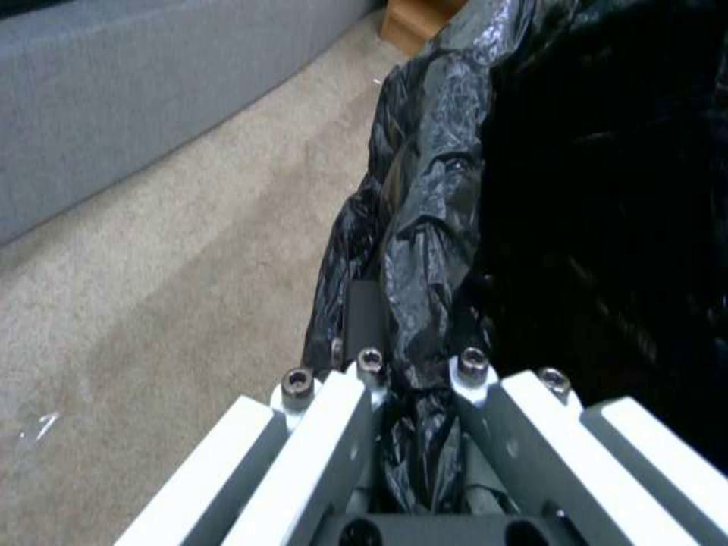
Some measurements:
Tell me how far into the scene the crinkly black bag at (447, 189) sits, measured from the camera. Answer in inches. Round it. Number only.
5
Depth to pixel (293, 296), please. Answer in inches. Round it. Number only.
21
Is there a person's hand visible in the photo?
No, there is no hand in view.
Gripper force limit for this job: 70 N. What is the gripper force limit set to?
70 N
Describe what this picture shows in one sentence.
A robot gripper with white and grey fingers is closed around the edge of a shiny black plastic bag, above a beige carpet with a grey upholstered-looking surface to the left.
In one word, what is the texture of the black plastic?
Wrinkled
